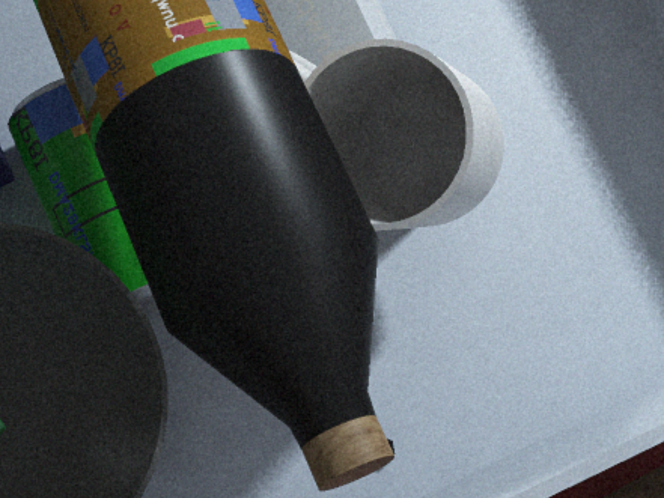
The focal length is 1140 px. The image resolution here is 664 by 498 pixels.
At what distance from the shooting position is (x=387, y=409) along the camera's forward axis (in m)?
0.635

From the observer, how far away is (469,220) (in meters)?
0.661

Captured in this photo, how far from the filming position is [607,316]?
0.658 metres

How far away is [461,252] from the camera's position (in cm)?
65.7

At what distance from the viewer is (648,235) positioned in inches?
26.39

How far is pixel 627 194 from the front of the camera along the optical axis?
0.674 metres

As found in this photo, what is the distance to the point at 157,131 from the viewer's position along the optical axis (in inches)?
16.33

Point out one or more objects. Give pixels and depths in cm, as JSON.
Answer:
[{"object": "bottle", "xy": [217, 166], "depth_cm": 40.5}, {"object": "mug", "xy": [407, 131], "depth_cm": 57.0}]

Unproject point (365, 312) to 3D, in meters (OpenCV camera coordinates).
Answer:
(0.012, 0.023, 0.416)

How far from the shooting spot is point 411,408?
2.087 feet
